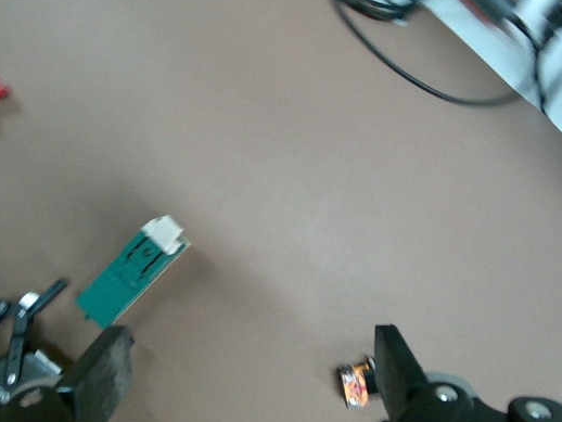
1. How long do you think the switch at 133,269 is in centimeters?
13.2
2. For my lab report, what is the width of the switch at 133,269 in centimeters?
4.4
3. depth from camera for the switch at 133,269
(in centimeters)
42.3
